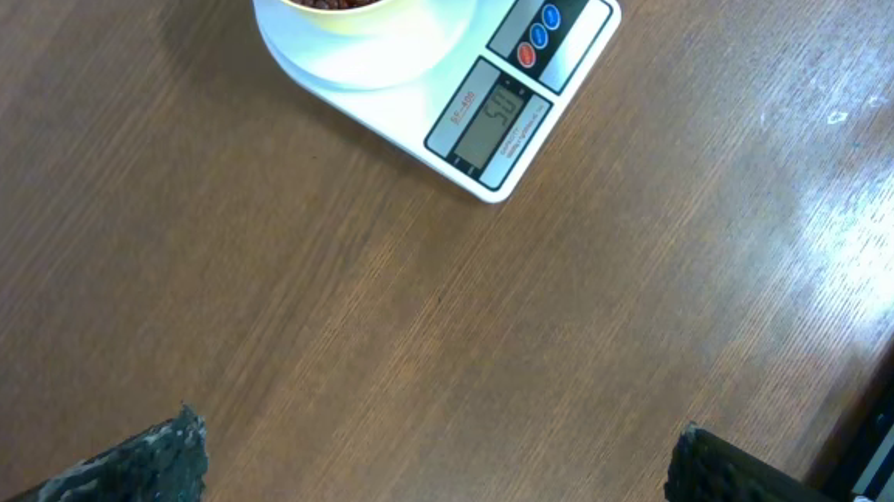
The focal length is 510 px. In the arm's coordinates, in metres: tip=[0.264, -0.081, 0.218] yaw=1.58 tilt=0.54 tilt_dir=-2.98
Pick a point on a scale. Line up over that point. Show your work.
Scale: pixel (460, 84)
Going straight down, the gripper lands at: (475, 355)
Error right in the image ≈ -0.009 m
Error up in the image ≈ 0.168 m
Image right, in the arm's axes = (cos(yaw), sin(yaw)) = (cos(1.58), sin(1.58)) = (-0.009, 1.000)
Image up, in the arm's axes = (-sin(yaw), cos(yaw)) = (-1.000, -0.009)
Move = error right * image right + error up * image up = -0.009 * (-0.009, 1.000) + 0.168 * (-1.000, -0.009) = (-0.168, -0.011) m
Goal = tip + move = (0.264, -0.081) + (-0.168, -0.011) = (0.096, -0.092) m
Distance to move = sqrt((-0.168)^2 + (-0.011)^2) = 0.168 m
Lined up already (within 0.02 m)? 0.168 >= 0.02, so no
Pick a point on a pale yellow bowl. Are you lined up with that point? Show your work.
Pale yellow bowl: pixel (371, 19)
Going straight down, the gripper lands at: (475, 355)
Error right in the image ≈ -0.053 m
Error up in the image ≈ 0.180 m
Image right, in the arm's axes = (cos(yaw), sin(yaw)) = (cos(1.58), sin(1.58)) = (-0.009, 1.000)
Image up, in the arm's axes = (-sin(yaw), cos(yaw)) = (-1.000, -0.009)
Move = error right * image right + error up * image up = -0.053 * (-0.009, 1.000) + 0.180 * (-1.000, -0.009) = (-0.180, -0.055) m
Goal = tip + move = (0.264, -0.081) + (-0.180, -0.055) = (0.084, -0.136) m
Distance to move = sqrt((-0.180)^2 + (-0.055)^2) = 0.188 m
Lined up (within 0.02 m)? 0.188 >= 0.02, so no
